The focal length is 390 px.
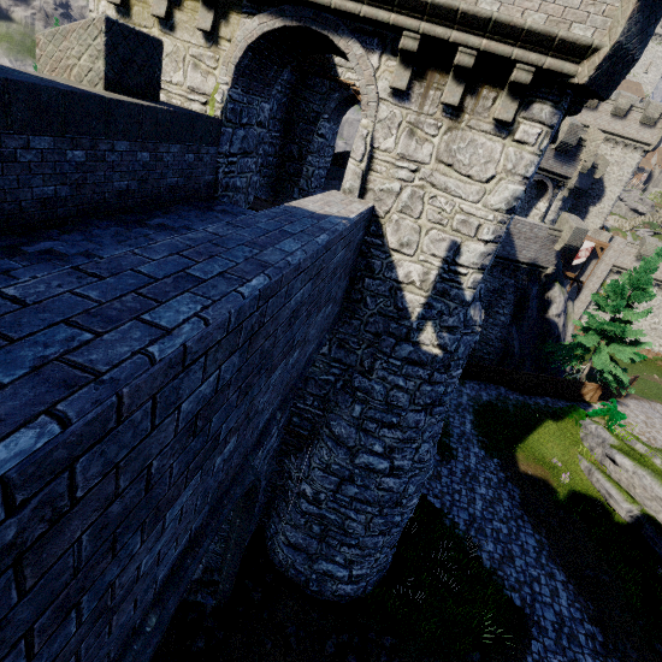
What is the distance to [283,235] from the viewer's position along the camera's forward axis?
4111mm

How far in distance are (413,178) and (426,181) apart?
0.27 meters

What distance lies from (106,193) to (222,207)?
2.87m

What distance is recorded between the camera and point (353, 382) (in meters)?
9.88

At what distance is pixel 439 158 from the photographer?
747 cm

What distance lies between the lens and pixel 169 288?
7.86 ft

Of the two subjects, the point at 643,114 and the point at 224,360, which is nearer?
the point at 224,360

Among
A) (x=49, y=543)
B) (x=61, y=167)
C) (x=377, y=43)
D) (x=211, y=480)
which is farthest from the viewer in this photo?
(x=377, y=43)

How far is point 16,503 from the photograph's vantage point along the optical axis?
1253 millimetres

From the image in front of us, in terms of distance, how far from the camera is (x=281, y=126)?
14.9 metres

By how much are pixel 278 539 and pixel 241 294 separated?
11.7m

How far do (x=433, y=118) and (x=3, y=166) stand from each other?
6.72 m

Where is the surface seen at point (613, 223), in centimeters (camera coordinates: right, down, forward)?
(4998, -1914, 6739)

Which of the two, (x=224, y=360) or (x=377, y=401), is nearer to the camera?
(x=224, y=360)

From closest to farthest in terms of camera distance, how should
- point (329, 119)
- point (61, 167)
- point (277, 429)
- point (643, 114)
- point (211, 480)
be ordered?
point (211, 480)
point (61, 167)
point (277, 429)
point (329, 119)
point (643, 114)

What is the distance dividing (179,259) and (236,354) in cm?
81

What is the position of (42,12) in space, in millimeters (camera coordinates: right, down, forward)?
(-50368, -55635, 66454)

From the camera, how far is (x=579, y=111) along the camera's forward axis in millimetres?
7254

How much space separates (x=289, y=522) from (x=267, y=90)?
39.1 ft

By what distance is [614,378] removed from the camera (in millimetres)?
24555

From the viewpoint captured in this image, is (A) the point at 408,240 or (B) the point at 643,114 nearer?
(A) the point at 408,240

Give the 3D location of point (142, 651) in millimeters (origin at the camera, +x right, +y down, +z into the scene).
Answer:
(-2202, 3743, 4606)

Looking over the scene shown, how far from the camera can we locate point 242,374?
318 cm
